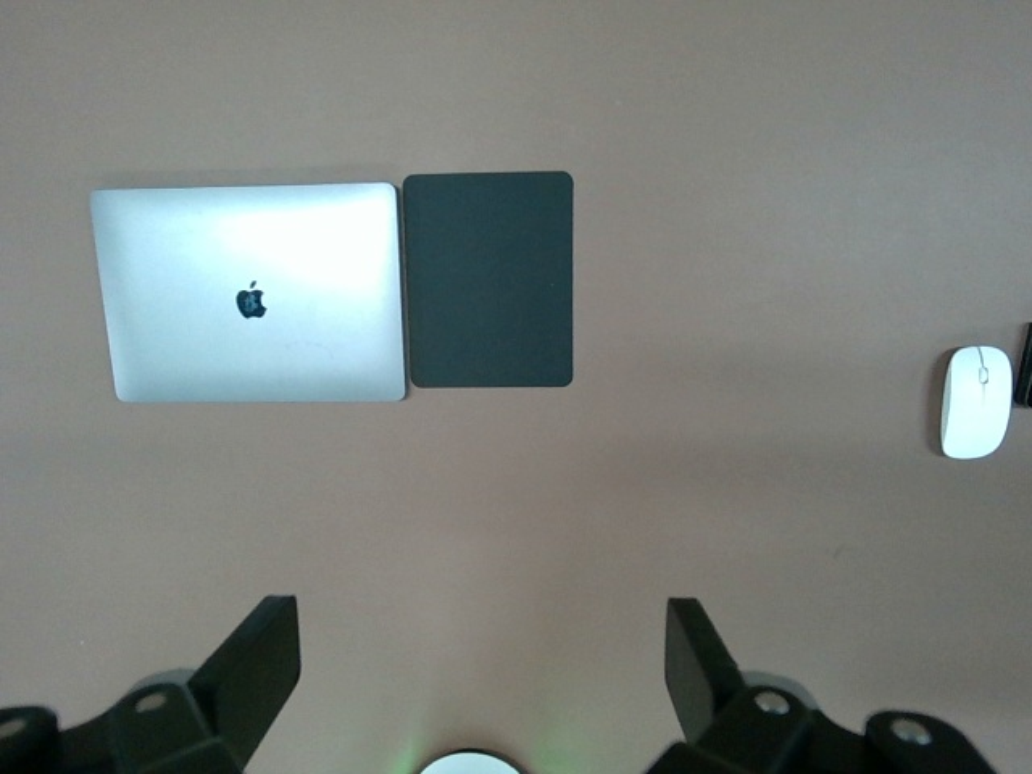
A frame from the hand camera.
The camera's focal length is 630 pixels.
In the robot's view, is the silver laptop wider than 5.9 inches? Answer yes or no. Yes
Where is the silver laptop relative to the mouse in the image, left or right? left
